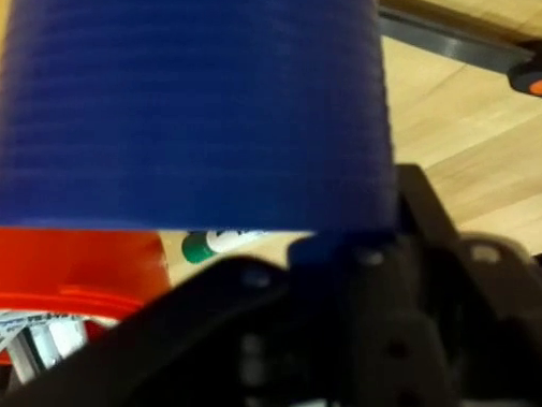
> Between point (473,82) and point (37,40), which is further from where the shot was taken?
I'd go with point (473,82).
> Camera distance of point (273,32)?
Around 12.0 cm.
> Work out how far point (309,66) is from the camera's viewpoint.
About 12.3 cm.
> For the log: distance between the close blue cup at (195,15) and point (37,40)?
Around 2.7 cm.
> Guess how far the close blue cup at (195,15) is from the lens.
It's roughly 11.7 cm from the lens.
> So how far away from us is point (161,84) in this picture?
Estimated at 11.5 cm.
